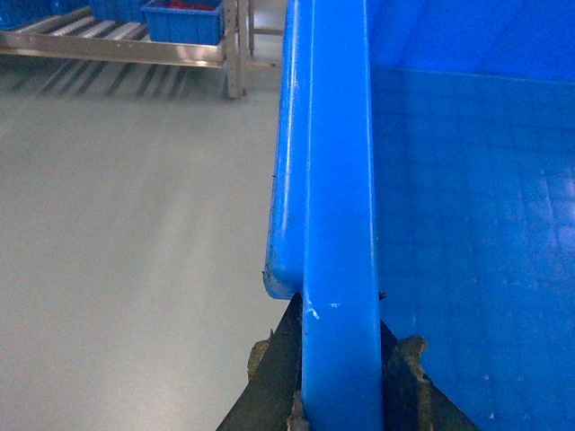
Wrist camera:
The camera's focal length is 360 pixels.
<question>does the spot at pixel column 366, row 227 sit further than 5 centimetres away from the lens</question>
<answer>yep</answer>
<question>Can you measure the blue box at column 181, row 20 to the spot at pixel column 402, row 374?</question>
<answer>approx 236.2 centimetres</answer>
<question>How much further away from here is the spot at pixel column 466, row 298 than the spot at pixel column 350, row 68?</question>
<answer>About 14.7 centimetres.</answer>
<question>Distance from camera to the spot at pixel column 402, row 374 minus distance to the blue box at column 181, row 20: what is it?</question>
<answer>Depth difference is -194.7 centimetres.</answer>
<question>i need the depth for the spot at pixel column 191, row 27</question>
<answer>About 205.0 centimetres from the camera.</answer>
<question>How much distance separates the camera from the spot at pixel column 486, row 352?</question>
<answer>Estimated at 22.5 centimetres.</answer>
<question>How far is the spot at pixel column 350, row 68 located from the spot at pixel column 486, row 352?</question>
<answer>It comes to 21.0 centimetres.</answer>
